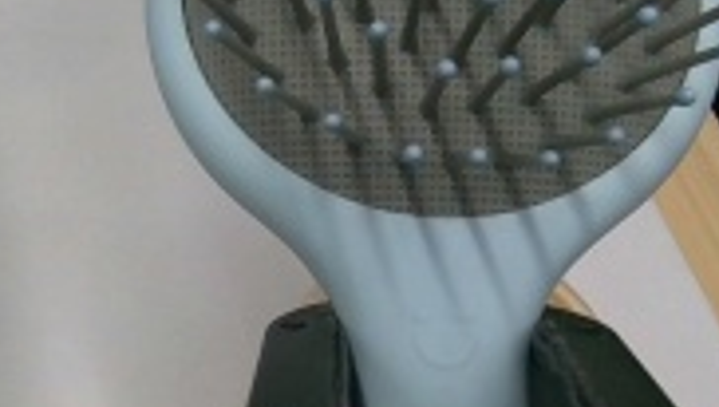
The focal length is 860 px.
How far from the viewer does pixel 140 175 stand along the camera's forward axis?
34.0 centimetres

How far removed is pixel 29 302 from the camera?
0.981ft

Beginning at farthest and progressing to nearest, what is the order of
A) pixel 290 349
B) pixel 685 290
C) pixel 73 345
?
pixel 685 290 > pixel 73 345 > pixel 290 349

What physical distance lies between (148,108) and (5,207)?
0.239ft

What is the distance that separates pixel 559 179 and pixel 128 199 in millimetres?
262

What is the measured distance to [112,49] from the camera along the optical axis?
37.0cm

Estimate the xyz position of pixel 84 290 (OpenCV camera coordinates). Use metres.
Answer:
(-0.099, 0.032, 0.307)

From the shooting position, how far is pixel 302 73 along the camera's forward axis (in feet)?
0.318

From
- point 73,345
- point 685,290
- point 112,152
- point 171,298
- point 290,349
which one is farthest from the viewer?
point 685,290

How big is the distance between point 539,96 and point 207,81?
0.036 m

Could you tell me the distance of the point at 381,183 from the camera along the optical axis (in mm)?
96

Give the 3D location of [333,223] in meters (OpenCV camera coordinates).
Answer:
(-0.003, 0.002, 0.094)

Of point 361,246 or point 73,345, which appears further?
point 73,345

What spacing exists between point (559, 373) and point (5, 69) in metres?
0.318

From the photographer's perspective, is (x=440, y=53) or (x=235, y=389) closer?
(x=440, y=53)

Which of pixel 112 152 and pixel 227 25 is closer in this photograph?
pixel 227 25

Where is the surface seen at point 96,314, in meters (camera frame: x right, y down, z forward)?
(-0.094, 0.040, 0.304)

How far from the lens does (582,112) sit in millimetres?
97

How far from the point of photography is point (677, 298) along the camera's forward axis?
390 millimetres

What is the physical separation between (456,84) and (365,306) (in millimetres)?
27

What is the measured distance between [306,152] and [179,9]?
21 mm

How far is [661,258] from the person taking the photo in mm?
400

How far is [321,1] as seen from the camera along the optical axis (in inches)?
3.67
